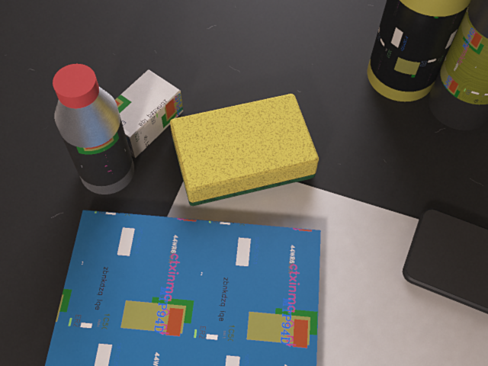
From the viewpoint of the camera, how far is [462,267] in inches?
19.38

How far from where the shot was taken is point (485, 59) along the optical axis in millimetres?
487

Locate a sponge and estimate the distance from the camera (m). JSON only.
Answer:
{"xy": [243, 149], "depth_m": 0.519}

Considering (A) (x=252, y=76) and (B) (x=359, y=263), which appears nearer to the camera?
(B) (x=359, y=263)

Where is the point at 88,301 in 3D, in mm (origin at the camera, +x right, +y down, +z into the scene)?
(-120, 91, 471)

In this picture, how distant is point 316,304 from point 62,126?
0.233m

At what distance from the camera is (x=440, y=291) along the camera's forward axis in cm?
48.3

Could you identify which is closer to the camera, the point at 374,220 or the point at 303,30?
the point at 374,220

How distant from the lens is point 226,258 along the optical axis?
1.605 feet

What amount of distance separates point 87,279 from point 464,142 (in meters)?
0.354

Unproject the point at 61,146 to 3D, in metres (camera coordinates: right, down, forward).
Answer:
(-0.166, -0.034, 0.556)

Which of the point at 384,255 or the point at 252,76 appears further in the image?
the point at 252,76

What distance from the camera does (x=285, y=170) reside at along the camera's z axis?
0.513m

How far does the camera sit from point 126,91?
1.789 ft

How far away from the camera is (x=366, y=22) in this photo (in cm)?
63.3

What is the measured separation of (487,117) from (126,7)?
0.375m

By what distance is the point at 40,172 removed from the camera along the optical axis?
542 mm
